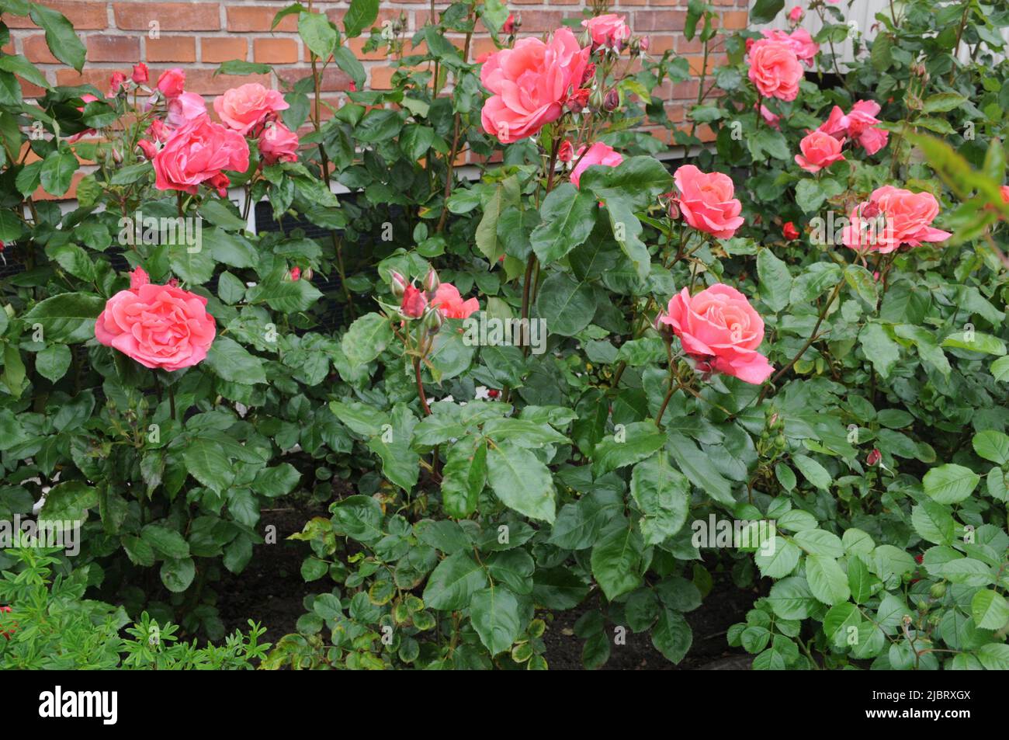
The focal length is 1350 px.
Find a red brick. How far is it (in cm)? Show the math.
Position in the image: (258, 19)
Opposite edges: (228, 17), (296, 21)
Size in the image = sqrt((296 - 228)^2 + (21 - 17)^2) = 68 px
Physical size: about 22.0 cm
Depth = focal length * physical size / size in the image = 1350 * 22.0 / 68 = 436.8 cm
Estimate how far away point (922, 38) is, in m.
4.59
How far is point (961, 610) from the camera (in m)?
2.71
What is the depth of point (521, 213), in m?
2.76
